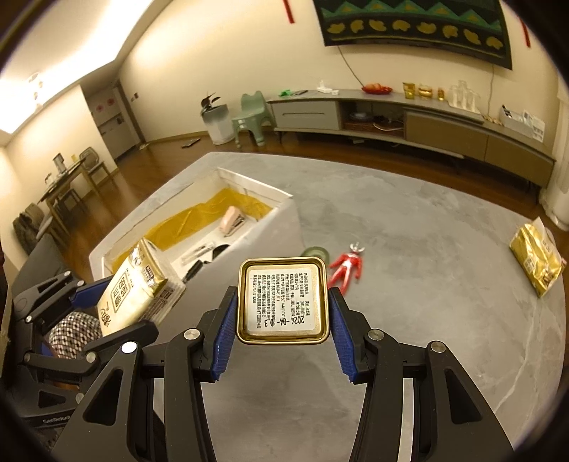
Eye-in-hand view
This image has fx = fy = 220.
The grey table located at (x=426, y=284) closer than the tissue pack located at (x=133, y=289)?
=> nope
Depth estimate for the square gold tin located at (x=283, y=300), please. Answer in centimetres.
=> about 12.0 centimetres
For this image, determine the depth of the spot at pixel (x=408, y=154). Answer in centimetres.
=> about 131.6 centimetres
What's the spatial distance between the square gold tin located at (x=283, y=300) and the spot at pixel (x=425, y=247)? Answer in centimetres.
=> about 30.3 centimetres
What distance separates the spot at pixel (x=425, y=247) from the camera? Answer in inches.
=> about 12.1 inches
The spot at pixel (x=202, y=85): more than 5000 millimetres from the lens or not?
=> nope
